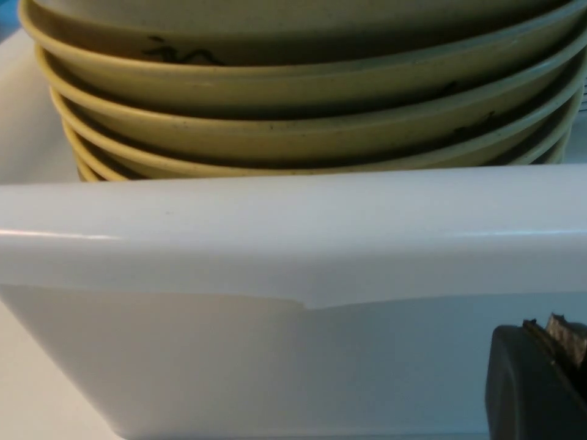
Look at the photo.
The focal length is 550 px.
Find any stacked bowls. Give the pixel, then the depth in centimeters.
(307, 91), 14 centimeters
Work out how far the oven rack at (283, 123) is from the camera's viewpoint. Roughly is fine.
No oven rack in this image
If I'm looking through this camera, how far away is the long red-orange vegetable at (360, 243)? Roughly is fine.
Can't see any long red-orange vegetable
